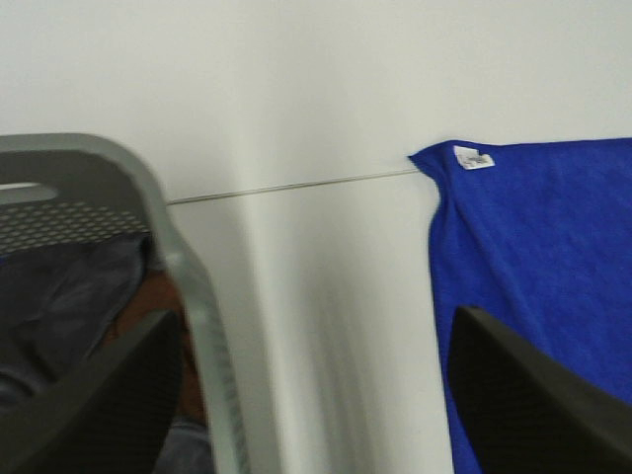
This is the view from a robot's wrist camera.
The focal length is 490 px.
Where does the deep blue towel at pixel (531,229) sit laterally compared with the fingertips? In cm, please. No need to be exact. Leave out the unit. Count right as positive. +20
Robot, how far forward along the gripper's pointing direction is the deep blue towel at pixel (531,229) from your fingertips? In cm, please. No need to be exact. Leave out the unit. 30
